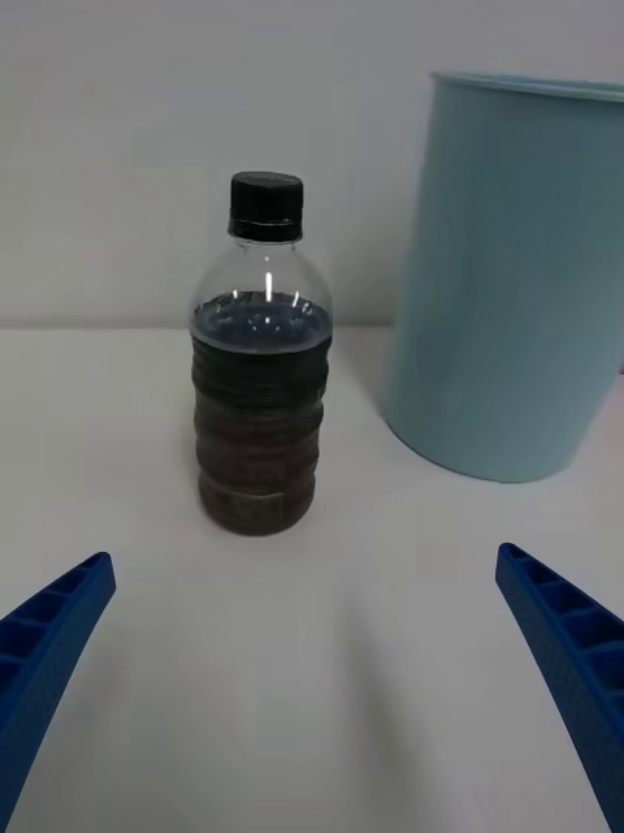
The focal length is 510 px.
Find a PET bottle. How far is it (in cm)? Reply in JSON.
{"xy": [260, 354], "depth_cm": 22.0}
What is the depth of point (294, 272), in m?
0.224
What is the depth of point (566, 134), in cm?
21.8
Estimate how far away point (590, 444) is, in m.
0.377
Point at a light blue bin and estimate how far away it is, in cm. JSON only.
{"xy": [514, 275], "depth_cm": 26.1}
